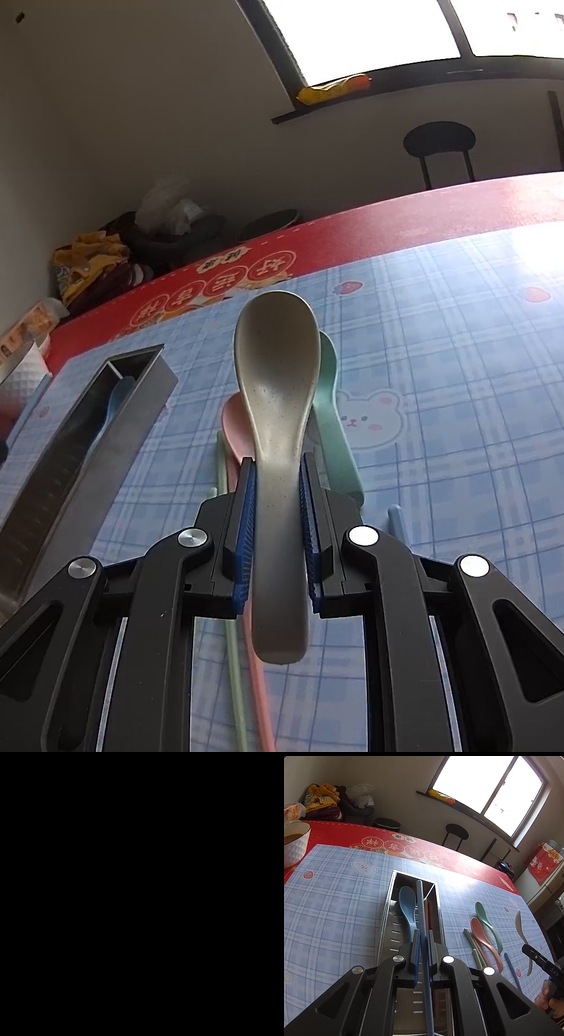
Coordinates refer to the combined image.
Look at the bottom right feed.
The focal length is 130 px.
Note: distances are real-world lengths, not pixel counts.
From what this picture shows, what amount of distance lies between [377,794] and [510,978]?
1367mm

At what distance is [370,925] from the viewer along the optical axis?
201 millimetres

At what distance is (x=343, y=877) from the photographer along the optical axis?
241mm

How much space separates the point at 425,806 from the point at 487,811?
0.792m

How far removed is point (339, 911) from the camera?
7.50 inches

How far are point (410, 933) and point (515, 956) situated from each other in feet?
1.017

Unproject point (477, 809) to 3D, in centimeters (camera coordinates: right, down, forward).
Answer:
(61.3, -98.4, 119.2)

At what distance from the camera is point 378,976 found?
60mm

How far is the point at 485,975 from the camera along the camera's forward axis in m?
0.061

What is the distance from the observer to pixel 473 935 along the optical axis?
0.271 metres

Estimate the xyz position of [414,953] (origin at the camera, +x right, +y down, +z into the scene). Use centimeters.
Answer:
(-0.6, 3.9, 8.5)

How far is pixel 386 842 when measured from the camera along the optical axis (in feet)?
1.352

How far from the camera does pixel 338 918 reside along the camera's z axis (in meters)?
0.182

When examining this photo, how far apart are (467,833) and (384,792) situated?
860mm

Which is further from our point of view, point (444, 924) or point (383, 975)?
point (444, 924)

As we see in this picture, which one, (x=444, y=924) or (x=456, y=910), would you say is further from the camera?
(x=456, y=910)

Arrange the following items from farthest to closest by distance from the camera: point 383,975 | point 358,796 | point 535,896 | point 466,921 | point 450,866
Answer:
point 535,896 → point 358,796 → point 450,866 → point 466,921 → point 383,975
